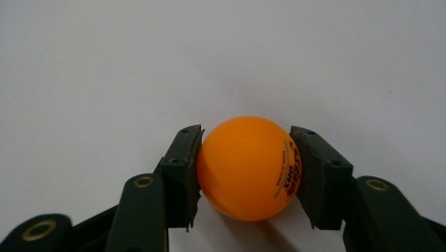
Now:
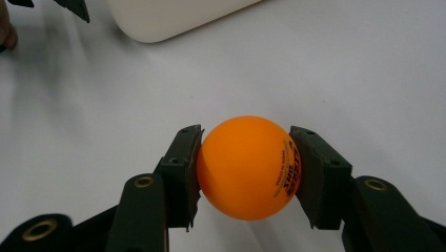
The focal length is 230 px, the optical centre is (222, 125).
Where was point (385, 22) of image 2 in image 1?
out of view
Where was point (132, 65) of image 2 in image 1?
out of view
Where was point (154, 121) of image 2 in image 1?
[22, 12]
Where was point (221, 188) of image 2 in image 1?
moved
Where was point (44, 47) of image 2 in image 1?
out of view
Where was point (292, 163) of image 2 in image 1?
on the gripper
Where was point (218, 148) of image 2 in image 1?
moved
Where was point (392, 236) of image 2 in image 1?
on the gripper
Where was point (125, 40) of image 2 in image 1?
out of view
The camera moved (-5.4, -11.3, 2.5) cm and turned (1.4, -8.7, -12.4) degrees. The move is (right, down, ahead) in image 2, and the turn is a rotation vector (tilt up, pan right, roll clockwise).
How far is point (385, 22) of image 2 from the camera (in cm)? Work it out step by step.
Match in image 1: out of view, so can't triangulate
Depth by eye ≈ 21.6 cm
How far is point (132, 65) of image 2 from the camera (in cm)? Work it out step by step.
Match in image 1: out of view, so can't triangulate
Depth by eye ≈ 21.4 cm
